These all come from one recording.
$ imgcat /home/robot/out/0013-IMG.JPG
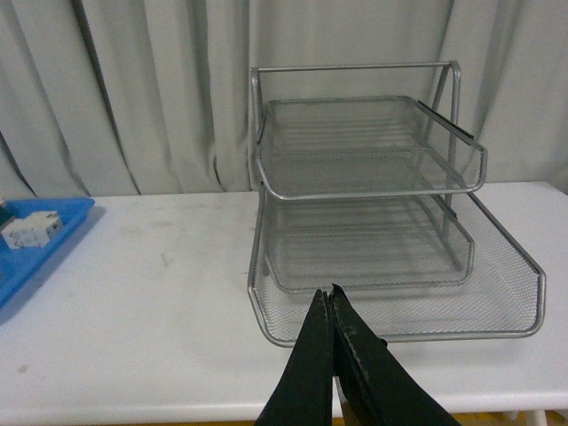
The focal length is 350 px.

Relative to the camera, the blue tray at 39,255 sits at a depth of 56 centimeters.
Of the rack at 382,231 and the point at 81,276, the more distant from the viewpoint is the rack at 382,231.
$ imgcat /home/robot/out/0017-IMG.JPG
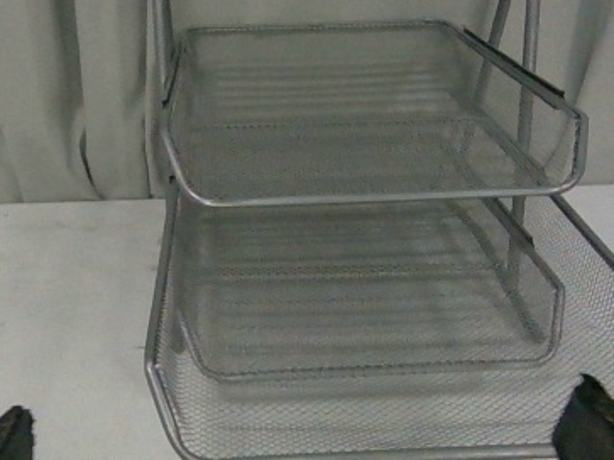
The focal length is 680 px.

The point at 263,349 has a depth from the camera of 54 centimeters.
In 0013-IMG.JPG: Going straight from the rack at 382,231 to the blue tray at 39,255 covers 57 centimeters.
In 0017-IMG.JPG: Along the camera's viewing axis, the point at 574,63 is 73 centimeters out.
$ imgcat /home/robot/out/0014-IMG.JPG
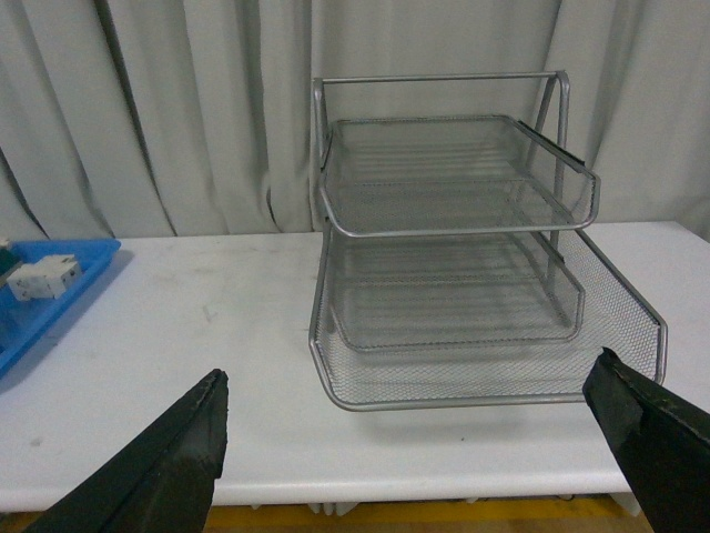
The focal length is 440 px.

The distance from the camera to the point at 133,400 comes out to 46 centimeters.
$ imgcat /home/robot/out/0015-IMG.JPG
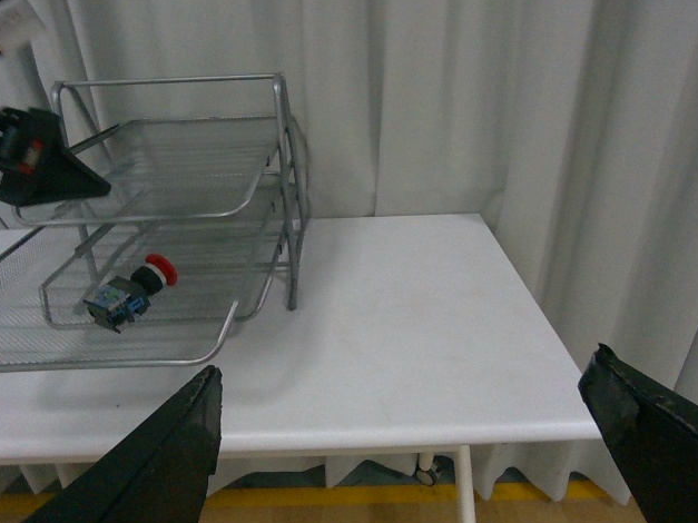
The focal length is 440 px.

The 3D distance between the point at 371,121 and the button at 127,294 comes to 47 centimeters.
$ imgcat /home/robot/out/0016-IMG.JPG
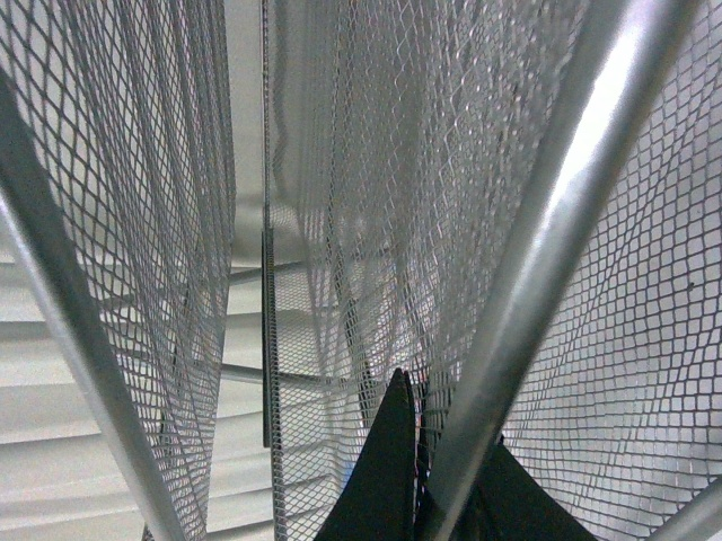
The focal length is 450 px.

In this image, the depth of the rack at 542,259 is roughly 6 centimeters.
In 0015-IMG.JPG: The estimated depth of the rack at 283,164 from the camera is 56 centimeters.
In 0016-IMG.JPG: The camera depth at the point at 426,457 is 8 centimeters.
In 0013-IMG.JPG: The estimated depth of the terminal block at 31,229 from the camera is 60 centimeters.
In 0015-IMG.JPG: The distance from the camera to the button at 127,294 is 40 centimeters.
